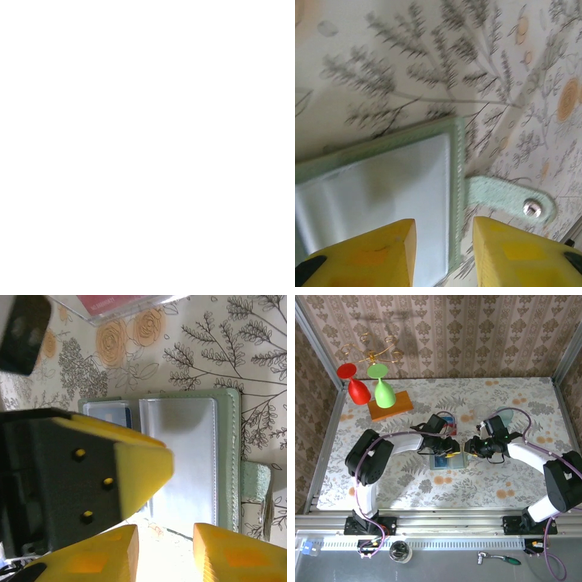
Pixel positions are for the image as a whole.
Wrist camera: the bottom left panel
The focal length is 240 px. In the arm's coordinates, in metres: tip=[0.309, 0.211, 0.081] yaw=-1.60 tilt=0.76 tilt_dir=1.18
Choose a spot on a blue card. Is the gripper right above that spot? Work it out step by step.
Blue card: at (121, 415)
Going straight down, the gripper lands at: (240, 486)
Gap right in the image ~ -0.091 m
Gap up in the image ~ 0.039 m
Image right, in the arm's axes = (cos(yaw), sin(yaw)) = (cos(-1.60), sin(-1.60)) = (-0.029, -1.000)
Image up, in the arm's axes = (-sin(yaw), cos(yaw)) = (1.000, -0.029)
Move = gap right * image right + gap up * image up = -0.091 * (-0.029, -1.000) + 0.039 * (1.000, -0.029) = (0.042, 0.090) m
New position = tip + move = (0.309, 0.211) + (0.042, 0.090) = (0.351, 0.301) m
Length of the move = sqrt(0.042**2 + 0.090**2) = 0.099 m
Lined up (within 0.02 m)? 0.099 >= 0.02, so no
